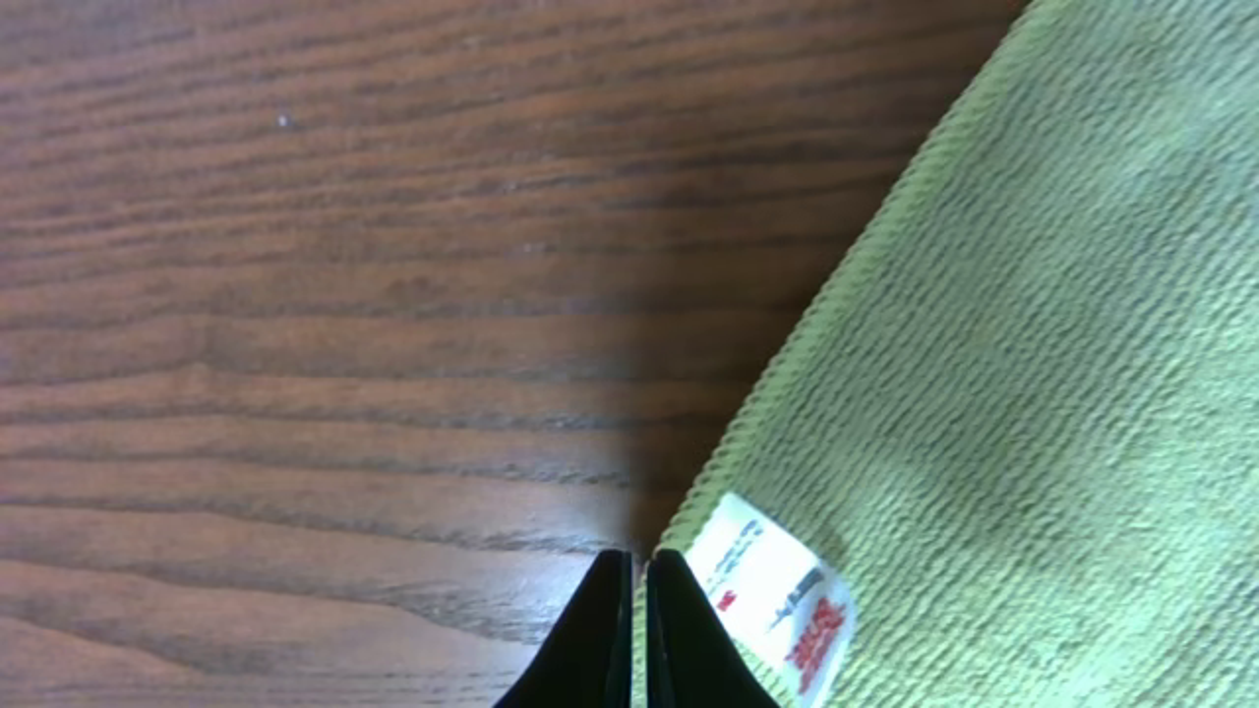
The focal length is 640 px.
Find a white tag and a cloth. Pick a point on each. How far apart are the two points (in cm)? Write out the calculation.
White tag: pixel (776, 590), depth ≈ 11.4 cm
Cloth: pixel (994, 433), depth ≈ 10.7 cm
Difference across the image ≈ 4.6 cm
Depth difference = 11.4 - 10.7 = 0.7 cm
Distance = √(difference across the image² + depth difference²) = √(4.6² + 0.7²) = 4.7 cm
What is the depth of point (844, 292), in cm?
11.1
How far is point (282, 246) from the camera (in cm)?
13.6
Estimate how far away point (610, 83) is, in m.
0.121
